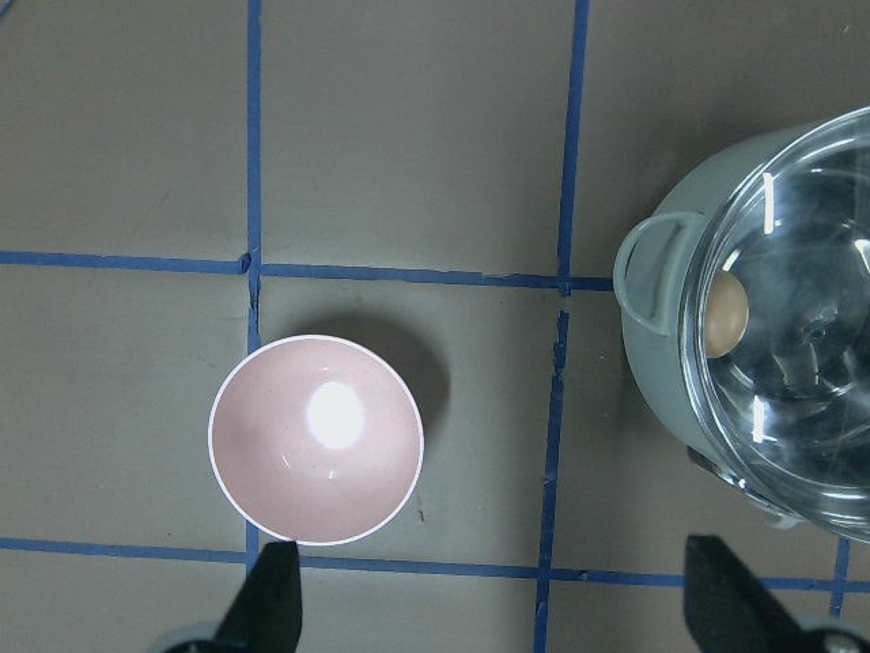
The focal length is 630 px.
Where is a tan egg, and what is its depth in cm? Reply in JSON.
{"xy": [726, 319], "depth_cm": 40.6}
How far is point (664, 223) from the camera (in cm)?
38.1
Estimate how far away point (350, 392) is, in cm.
49.5
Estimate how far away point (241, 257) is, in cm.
48.5
